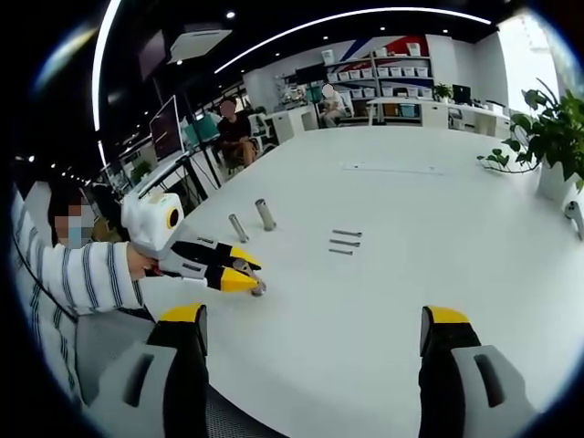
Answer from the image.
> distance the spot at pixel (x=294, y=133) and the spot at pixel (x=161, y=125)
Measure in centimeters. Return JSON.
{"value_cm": 302.6}
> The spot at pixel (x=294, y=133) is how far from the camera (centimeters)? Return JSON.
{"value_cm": 331.1}
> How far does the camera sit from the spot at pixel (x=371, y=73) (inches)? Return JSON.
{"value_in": 145.9}
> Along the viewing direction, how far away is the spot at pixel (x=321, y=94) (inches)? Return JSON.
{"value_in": 140.4}
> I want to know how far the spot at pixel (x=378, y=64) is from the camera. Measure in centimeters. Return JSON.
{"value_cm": 342.9}
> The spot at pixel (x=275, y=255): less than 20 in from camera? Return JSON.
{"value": true}
